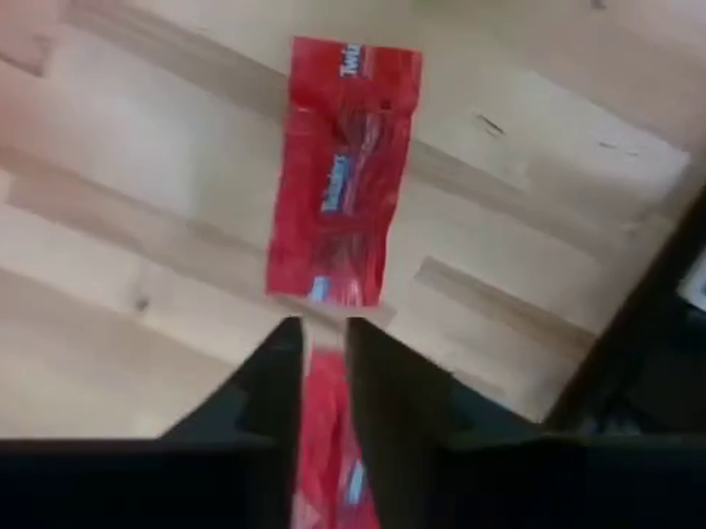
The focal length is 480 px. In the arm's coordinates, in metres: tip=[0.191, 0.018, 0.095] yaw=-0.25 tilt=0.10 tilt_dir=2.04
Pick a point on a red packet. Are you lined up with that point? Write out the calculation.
Red packet: at (355, 81)
Spot straight below the gripper: (330, 241)
Error right in the picture ≈ 0.008 m
Error up in the picture ≈ 0.065 m
Picture right, in the arm's axes = (cos(yaw), sin(yaw)) = (cos(-0.25), sin(-0.25)) = (0.969, -0.247)
Picture up, in the arm's axes = (-sin(yaw), cos(yaw)) = (0.247, 0.969)
Move = error right · picture right + error up · picture up = 0.008 · (0.969, -0.247) + 0.065 · (0.247, 0.969) = (0.024, 0.061) m
New position = tip + move = (0.191, 0.018) + (0.024, 0.061) = (0.215, 0.079) m
Length of the move = √(0.024² + 0.061²) = 0.066 m
Lined up (within 0.02 m)? 0.066 ≥ 0.02, so no
